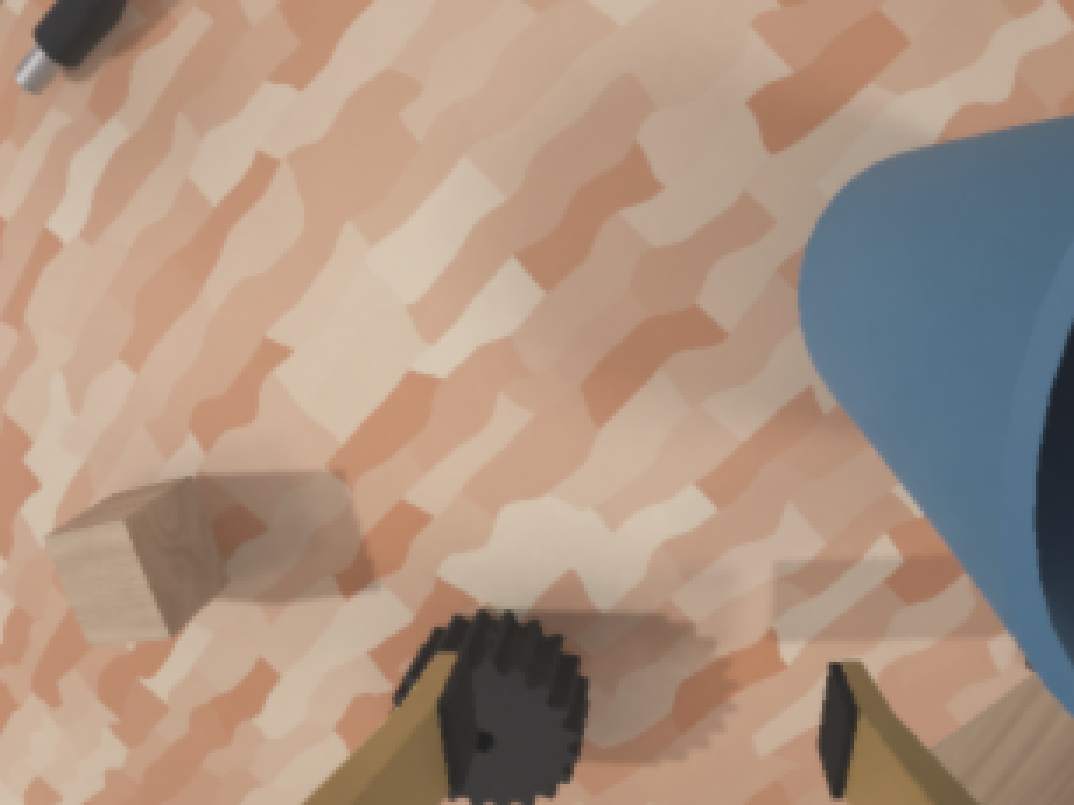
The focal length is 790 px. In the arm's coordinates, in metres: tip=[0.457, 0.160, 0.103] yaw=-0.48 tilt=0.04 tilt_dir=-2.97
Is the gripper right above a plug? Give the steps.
Plug: pixel (75, 26)
Going straight down, the gripper lands at: (655, 605)
Gap right in the image: about -0.137 m
Gap up in the image: about 0.145 m
Image right, in the arm's axes = (cos(yaw), sin(yaw)) = (cos(-0.48), sin(-0.48)) = (0.887, -0.462)
Image up, in the arm's axes = (-sin(yaw), cos(yaw)) = (0.462, 0.887)
Move = gap right * image right + gap up * image up = -0.137 * (0.887, -0.462) + 0.145 * (0.462, 0.887) = (-0.055, 0.192) m
New position = tip + move = (0.457, 0.160) + (-0.055, 0.192) = (0.402, 0.352) m
Length of the move = sqrt((-0.055)^2 + 0.192^2) = 0.200 m
Lined up (within 0.02 m)? 0.200 >= 0.02, so no
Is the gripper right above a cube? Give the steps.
Cube: pixel (138, 565)
Going straight down, the gripper lands at: (655, 605)
Gap right in the image: about -0.118 m
Gap up in the image: about 0.019 m
Image right, in the arm's axes = (cos(yaw), sin(yaw)) = (cos(-0.48), sin(-0.48)) = (0.887, -0.462)
Image up, in the arm's axes = (-sin(yaw), cos(yaw)) = (0.462, 0.887)
Move = gap right * image right + gap up * image up = -0.118 * (0.887, -0.462) + 0.019 * (0.462, 0.887) = (-0.096, 0.071) m
New position = tip + move = (0.457, 0.160) + (-0.096, 0.071) = (0.361, 0.231) m
Length of the move = sqrt((-0.096)^2 + 0.071^2) = 0.119 m
Lined up (within 0.02 m)? 0.119 >= 0.02, so no
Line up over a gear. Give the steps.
Gear: pixel (512, 705)
Going straight down, the gripper lands at: (655, 605)
Gap right in the image: about -0.031 m
Gap up in the image: about -0.014 m
Image right, in the arm's axes = (cos(yaw), sin(yaw)) = (cos(-0.48), sin(-0.48)) = (0.887, -0.462)
Image up, in the arm's axes = (-sin(yaw), cos(yaw)) = (0.462, 0.887)
Move = gap right * image right + gap up * image up = -0.031 * (0.887, -0.462) + (-0.014) * (0.462, 0.887) = (-0.034, 0.002) m
New position = tip + move = (0.457, 0.160) + (-0.034, 0.002) = (0.423, 0.162) m
Length of the move = sqrt((-0.034)^2 + 0.002^2) = 0.034 m
Already lined up (within 0.02 m)? 0.034 >= 0.02, so no
